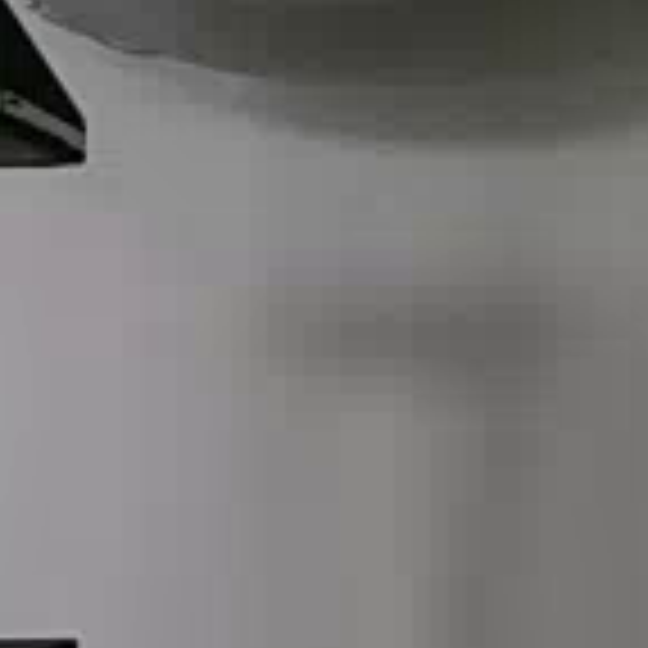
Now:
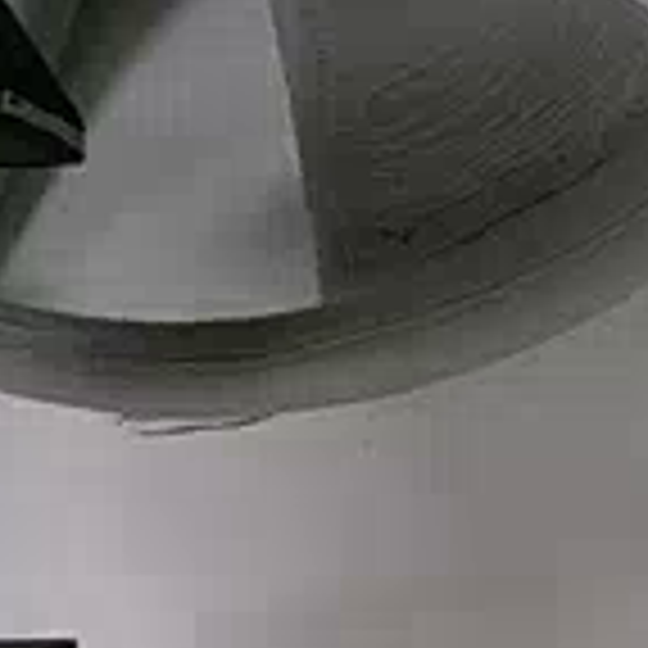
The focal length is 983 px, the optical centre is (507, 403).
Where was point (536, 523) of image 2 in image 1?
[348, 249]
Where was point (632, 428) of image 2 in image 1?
[460, 202]
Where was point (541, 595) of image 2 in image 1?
[326, 310]
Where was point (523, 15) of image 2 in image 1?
out of view
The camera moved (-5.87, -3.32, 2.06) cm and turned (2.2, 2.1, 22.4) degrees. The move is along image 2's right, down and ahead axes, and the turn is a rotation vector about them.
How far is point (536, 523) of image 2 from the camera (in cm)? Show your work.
Same point in image 1: (348, 249)
Lens distortion: small
Without the rotation = (348, 249) rotated by (-2.2, -2.1, -22.4) degrees = (273, 365)
Parallax in x = 273 − 536 = -263 px
Pixels from centre = 273 − 507 = -234 px
Depth = (focal length × move right − pixels from centre × move ahead) ÷ parallax = (983 × (-5.87) − (-234) × 2.06) ÷ (-263) = (-5770.21 − (-482.04)) ÷ (-263) = -5288.17 ÷ (-263) = 20.1 cm
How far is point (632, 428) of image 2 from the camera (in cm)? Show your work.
Same point in image 1: (460, 202)
Lens distortion: small
Without the rotation = (460, 202) rotated by (-2.2, -2.1, -22.4) degrees = (359, 279)
Parallax in x = 359 − 632 = -273 px
Pixels from centre = 359 − 507 = -148 px
Depth = (focal length × move right − pixels from centre × move ahead) ÷ parallax = (983 × (-5.87) − (-148) × 2.06) ÷ (-273) = (-5770.21 − (-304.88)) ÷ (-273) = -5465.33 ÷ (-273) = 20.0 cm
